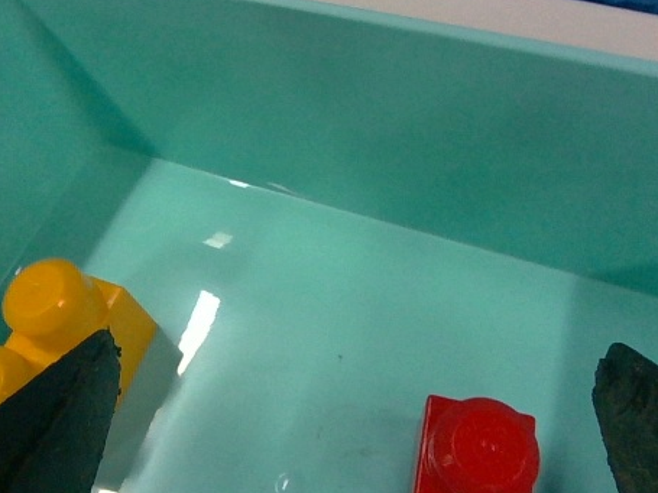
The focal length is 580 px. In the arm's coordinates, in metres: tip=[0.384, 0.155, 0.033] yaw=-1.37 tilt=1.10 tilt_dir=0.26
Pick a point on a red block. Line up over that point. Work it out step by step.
Red block: pixel (479, 461)
Spot straight below the gripper: (367, 475)
Gap right in the image ≈ 0.028 m
Gap up in the image ≈ -0.007 m, ignoring height (the point only appears above the landing spot because of the viewpoint)
Image right, in the arm's axes = (cos(yaw), sin(yaw)) = (cos(-1.37), sin(-1.37)) = (0.199, -0.980)
Image up, in the arm's axes = (-sin(yaw), cos(yaw)) = (0.980, 0.199)
Move = gap right * image right + gap up * image up = 0.028 * (0.199, -0.980) + (-0.007) * (0.980, 0.199) = (-0.001, -0.029) m
New position = tip + move = (0.384, 0.155) + (-0.001, -0.029) = (0.383, 0.126) m
Distance to move = sqrt((-0.001)^2 + (-0.029)^2) = 0.029 m
Already lined up (within 0.02 m)? 0.029 >= 0.02, so no
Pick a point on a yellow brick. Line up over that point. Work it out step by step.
Yellow brick: pixel (51, 331)
Spot straight below the gripper: (367, 475)
Gap right in the image ≈ -0.095 m
Gap up in the image ≈ 0.033 m
Image right, in the arm's axes = (cos(yaw), sin(yaw)) = (cos(-1.37), sin(-1.37)) = (0.199, -0.980)
Image up, in the arm's axes = (-sin(yaw), cos(yaw)) = (0.980, 0.199)
Move = gap right * image right + gap up * image up = -0.095 * (0.199, -0.980) + 0.033 * (0.980, 0.199) = (0.013, 0.100) m
New position = tip + move = (0.384, 0.155) + (0.013, 0.100) = (0.397, 0.255) m
Distance to move = sqrt(0.013^2 + 0.100^2) = 0.101 m
Already lined up (within 0.02 m)? 0.101 >= 0.02, so no
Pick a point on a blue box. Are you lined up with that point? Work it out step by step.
Blue box: pixel (310, 80)
Spot straight below the gripper: (367, 475)
Gap right in the image ≈ -0.012 m
Gap up in the image ≈ 0.110 m
Image right, in the arm's axes = (cos(yaw), sin(yaw)) = (cos(-1.37), sin(-1.37)) = (0.199, -0.980)
Image up, in the arm's axes = (-sin(yaw), cos(yaw)) = (0.980, 0.199)
Move = gap right * image right + gap up * image up = -0.012 * (0.199, -0.980) + 0.110 * (0.980, 0.199) = (0.105, 0.034) m
New position = tip + move = (0.384, 0.155) + (0.105, 0.034) = (0.489, 0.189) m
Distance to move = sqrt(0.105^2 + 0.034^2) = 0.110 m
Lined up (within 0.02 m)? 0.110 >= 0.02, so no
